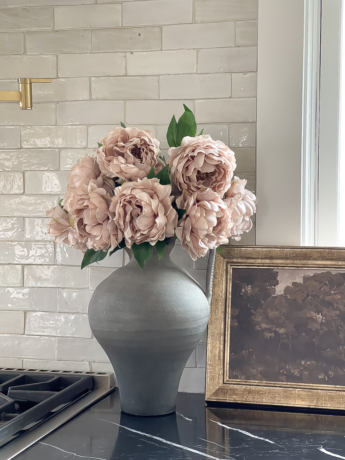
The camera is separated from the pink peony flower at (95, 214) by 1.4 m.
From the look of it, the white subway tile backsplash at (198, 35) is 1.7 m from the camera.
The camera is separated from the glossy ceramic tile at (57, 324) by 1.8 m.
From the camera's viewpoint, the closer of the surface at (50, 360) and the bouquet of pink peonies is the bouquet of pink peonies.
The actual distance between the white subway tile backsplash at (198, 35) and the bouquet of pink peonies at (153, 195) is close to 0.5 m.
